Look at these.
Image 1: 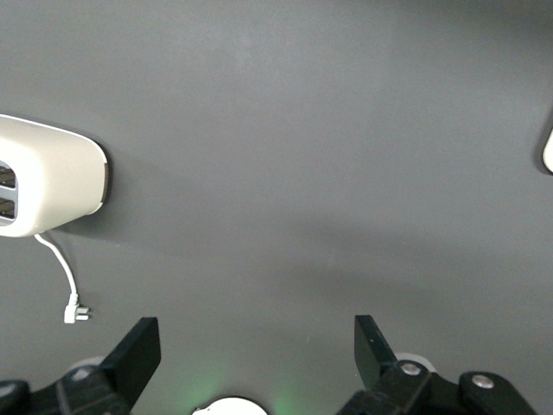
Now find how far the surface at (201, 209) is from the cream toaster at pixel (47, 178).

The distance of the cream toaster at pixel (47, 178) from the surface at (201, 209) is about 22.5 centimeters.

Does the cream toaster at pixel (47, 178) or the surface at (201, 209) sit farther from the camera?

Out of the cream toaster at pixel (47, 178) and the surface at (201, 209), the one further from the camera is the surface at (201, 209).

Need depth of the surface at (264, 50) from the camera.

The distance from the camera to the surface at (264, 50) is 50.5 centimeters.

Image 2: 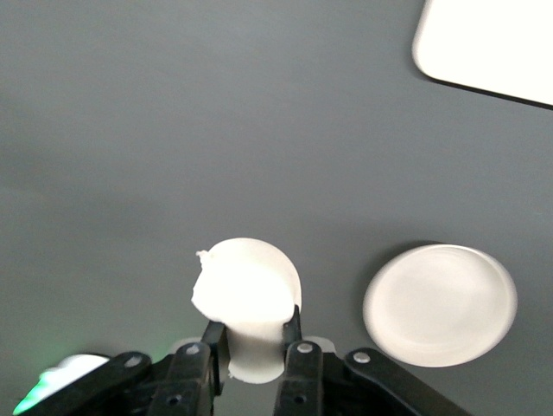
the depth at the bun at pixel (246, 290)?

The z-distance from the camera to the bun at pixel (246, 290) is 14.2 centimeters.

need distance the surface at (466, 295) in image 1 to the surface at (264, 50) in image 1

Straight-line distance, the surface at (466, 295) in image 1 to the surface at (264, 50) in image 1: 52.9 centimeters.

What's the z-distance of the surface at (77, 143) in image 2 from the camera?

The scene depth at the surface at (77, 143) in image 2 is 48.4 centimeters.

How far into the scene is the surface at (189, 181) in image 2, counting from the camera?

Relative to the camera, the surface at (189, 181) in image 2 sits at a depth of 48.3 centimeters.

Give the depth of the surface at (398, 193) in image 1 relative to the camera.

The surface at (398, 193) in image 1 has a depth from the camera of 54.4 centimeters.

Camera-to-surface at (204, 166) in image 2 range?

The surface at (204, 166) in image 2 sits 47.4 centimeters from the camera.

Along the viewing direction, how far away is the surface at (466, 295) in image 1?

The camera sees the surface at (466, 295) in image 1 at a depth of 57.9 centimeters.

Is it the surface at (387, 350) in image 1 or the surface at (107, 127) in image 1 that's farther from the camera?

Of the surface at (387, 350) in image 1 and the surface at (107, 127) in image 1, the camera is farther from the surface at (107, 127) in image 1.

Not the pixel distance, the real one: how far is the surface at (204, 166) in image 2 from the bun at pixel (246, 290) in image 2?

Taking depth into account, the surface at (204, 166) in image 2 and the bun at pixel (246, 290) in image 2 are 35.8 centimeters apart.

